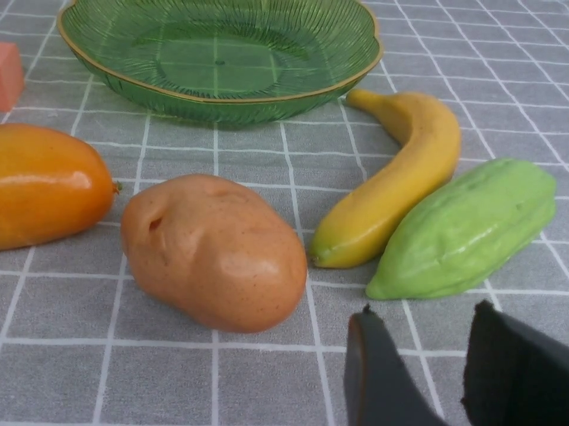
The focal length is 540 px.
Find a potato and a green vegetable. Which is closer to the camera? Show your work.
Potato: at (211, 251), depth ≈ 21.8 cm
Green vegetable: at (467, 228), depth ≈ 25.8 cm
Comparison: 21.8 < 25.8
Closer: potato
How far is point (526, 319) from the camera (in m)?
0.271
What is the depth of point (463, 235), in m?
0.257
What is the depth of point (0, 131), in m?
0.267
